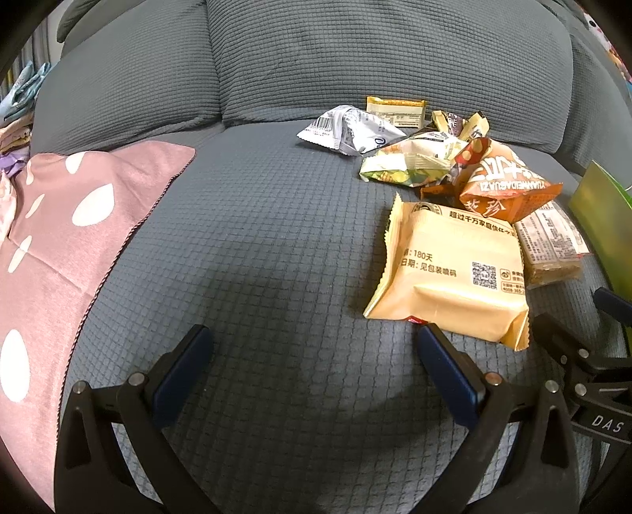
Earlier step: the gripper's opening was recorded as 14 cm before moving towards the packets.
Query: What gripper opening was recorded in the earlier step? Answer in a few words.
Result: 14 cm
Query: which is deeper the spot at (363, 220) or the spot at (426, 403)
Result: The spot at (363, 220).
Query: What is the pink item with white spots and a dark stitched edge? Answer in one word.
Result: Cloth
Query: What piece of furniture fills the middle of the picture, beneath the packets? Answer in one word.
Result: Sofa
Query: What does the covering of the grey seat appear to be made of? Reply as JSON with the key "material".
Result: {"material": "fabric"}
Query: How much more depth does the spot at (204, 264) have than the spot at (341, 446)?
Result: 6.6 centimeters.
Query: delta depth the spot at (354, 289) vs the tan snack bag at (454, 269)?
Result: 2.6 centimeters.
